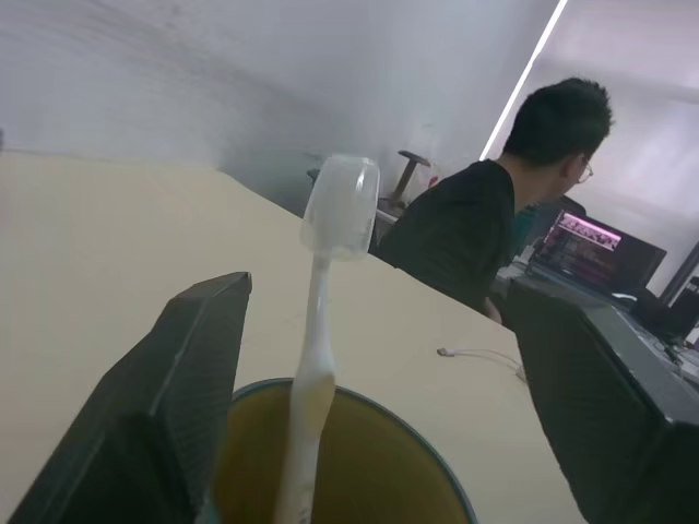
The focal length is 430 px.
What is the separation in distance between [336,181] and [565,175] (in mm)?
942

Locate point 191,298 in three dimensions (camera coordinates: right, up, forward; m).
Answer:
(-0.028, -0.006, 0.076)

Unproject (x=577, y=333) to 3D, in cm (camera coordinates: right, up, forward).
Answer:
(3.9, -1.2, 7.3)

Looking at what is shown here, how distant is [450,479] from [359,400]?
0.140 ft

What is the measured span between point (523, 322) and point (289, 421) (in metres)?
0.087

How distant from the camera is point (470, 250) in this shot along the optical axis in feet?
2.966

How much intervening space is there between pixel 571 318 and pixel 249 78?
0.883 metres

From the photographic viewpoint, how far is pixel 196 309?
7.3cm

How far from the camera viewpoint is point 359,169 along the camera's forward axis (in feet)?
0.528

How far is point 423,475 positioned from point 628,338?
104 mm

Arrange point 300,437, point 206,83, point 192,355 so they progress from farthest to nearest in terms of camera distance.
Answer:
point 206,83
point 300,437
point 192,355

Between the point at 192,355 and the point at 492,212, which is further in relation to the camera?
the point at 492,212

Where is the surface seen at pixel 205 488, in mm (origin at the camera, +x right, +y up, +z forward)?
(-23, -36, 69)

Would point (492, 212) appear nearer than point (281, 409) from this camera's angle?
No

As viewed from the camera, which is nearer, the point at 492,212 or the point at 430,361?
the point at 430,361

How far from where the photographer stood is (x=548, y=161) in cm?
93.5

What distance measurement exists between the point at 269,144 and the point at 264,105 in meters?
0.089

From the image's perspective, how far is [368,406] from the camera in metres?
0.165

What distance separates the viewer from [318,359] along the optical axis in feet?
0.478

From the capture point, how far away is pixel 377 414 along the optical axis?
16.3cm

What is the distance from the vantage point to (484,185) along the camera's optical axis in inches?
35.89

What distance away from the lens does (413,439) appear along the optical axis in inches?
6.19

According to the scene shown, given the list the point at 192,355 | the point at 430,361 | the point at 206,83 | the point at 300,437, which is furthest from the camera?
the point at 206,83
